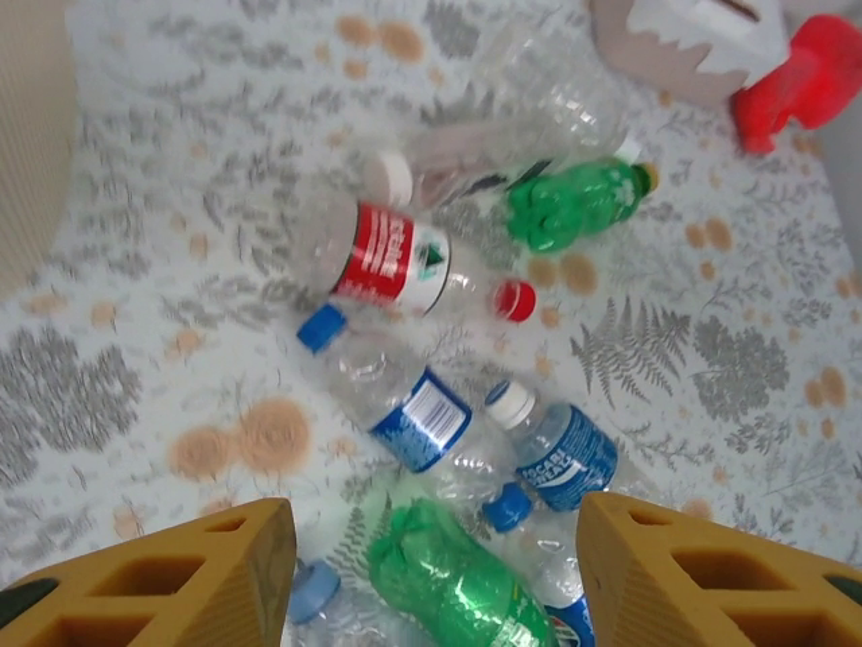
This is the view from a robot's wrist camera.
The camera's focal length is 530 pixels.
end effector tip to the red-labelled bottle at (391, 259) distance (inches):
9.4
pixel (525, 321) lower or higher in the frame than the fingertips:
higher
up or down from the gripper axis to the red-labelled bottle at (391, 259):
down
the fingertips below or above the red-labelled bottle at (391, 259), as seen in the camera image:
below
